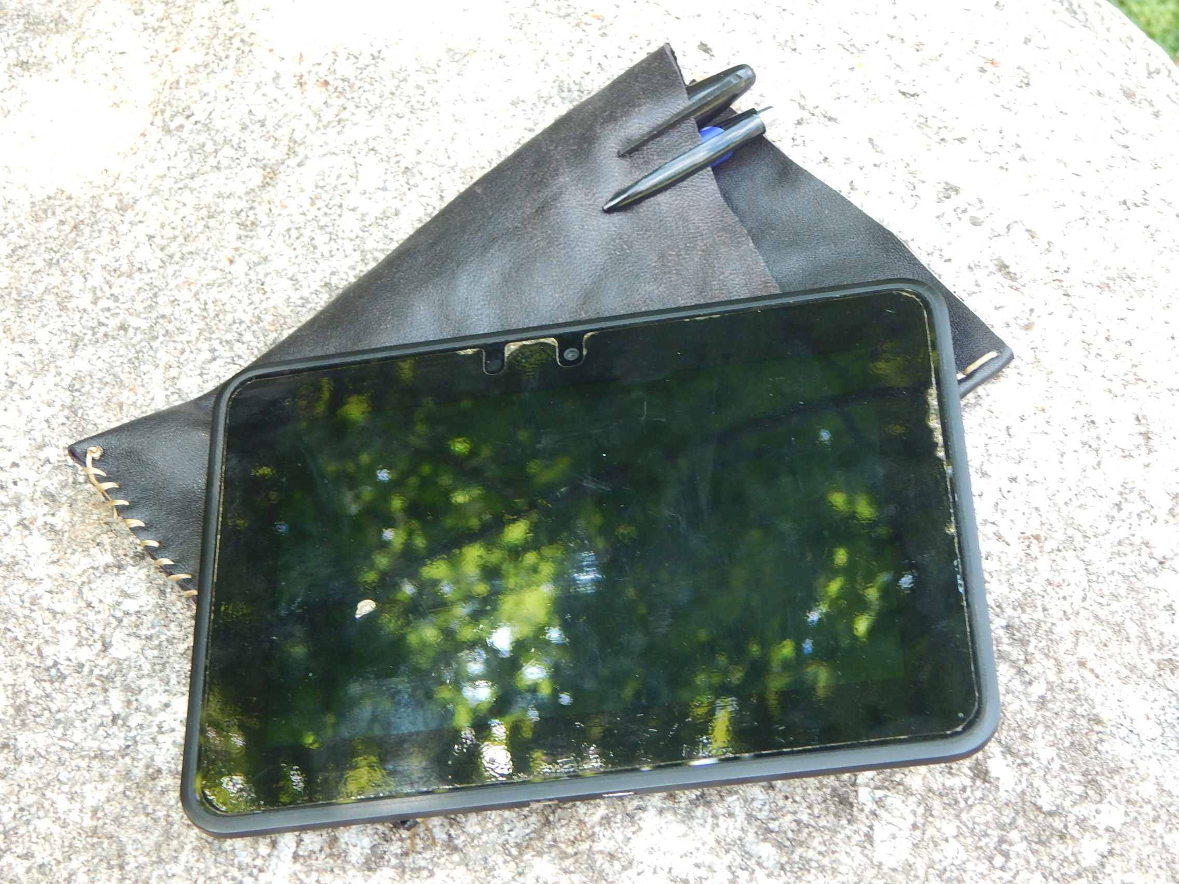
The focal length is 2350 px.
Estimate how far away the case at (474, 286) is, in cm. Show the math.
Edges: (183, 594), (807, 172)
Physical size ≈ 19.8 cm
Apparent size = √((807 - 183)² + (594 - 172)²) = 753 px
Depth = focal length × physical size / apparent size = 2350 × 19.8 / 753 = 61.8 cm
